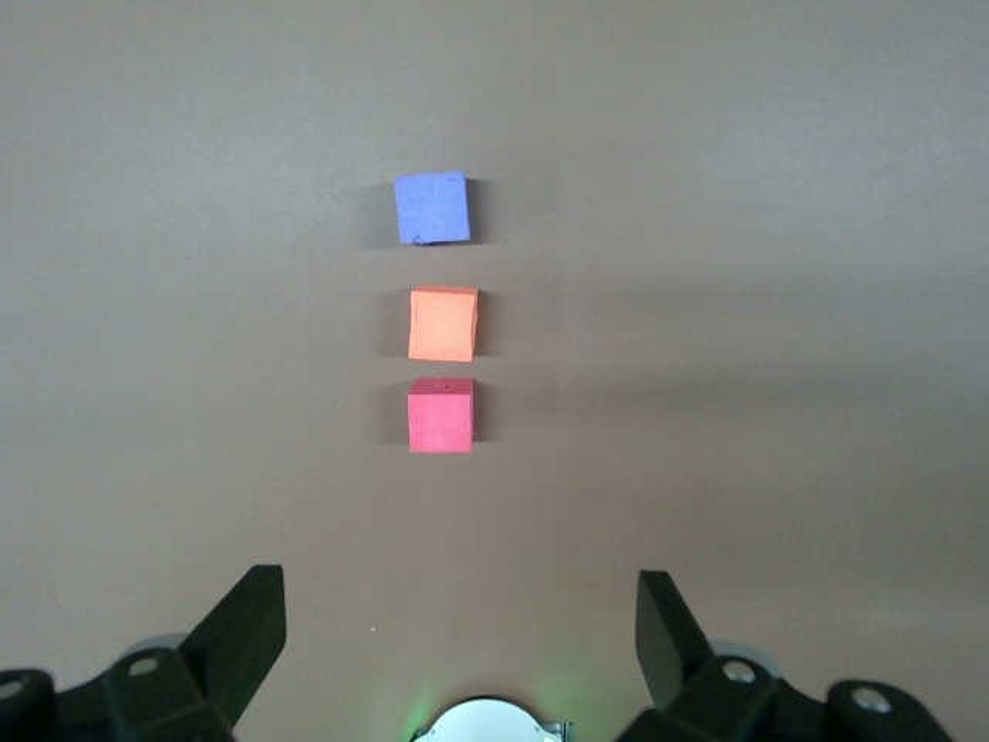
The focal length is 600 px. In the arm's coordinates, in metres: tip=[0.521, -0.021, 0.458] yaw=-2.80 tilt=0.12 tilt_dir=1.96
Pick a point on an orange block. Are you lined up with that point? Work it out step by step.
Orange block: pixel (444, 309)
Where the gripper would land: (486, 345)
Offset right in the image: about -0.037 m
Offset up in the image: about 0.044 m
Image right, in the arm's axes = (cos(yaw), sin(yaw)) = (cos(-2.80), sin(-2.80)) = (-0.942, -0.335)
Image up, in the arm's axes = (-sin(yaw), cos(yaw)) = (0.335, -0.942)
Move = offset right * image right + offset up * image up = -0.037 * (-0.942, -0.335) + 0.044 * (0.335, -0.942) = (0.050, -0.029) m
Target = tip + move = (0.521, -0.021) + (0.050, -0.029) = (0.571, -0.050) m
Length of the move = sqrt(0.050^2 + (-0.029)^2) = 0.058 m
Lined up (within 0.02 m)? 0.058 >= 0.02, so no
